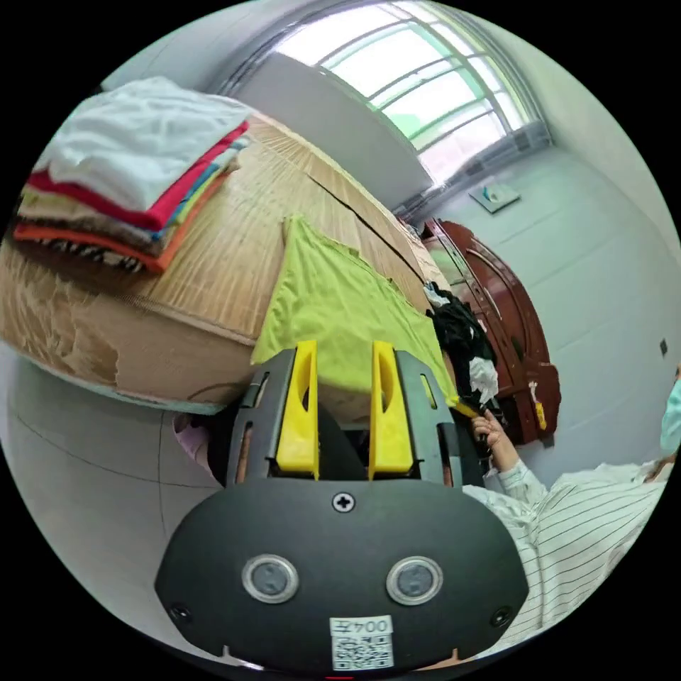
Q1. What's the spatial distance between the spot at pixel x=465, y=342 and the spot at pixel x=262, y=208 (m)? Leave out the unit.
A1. 1.14

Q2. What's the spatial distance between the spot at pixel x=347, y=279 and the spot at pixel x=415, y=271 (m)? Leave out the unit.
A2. 1.01

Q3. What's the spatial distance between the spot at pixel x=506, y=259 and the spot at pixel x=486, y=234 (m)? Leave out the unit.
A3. 0.46

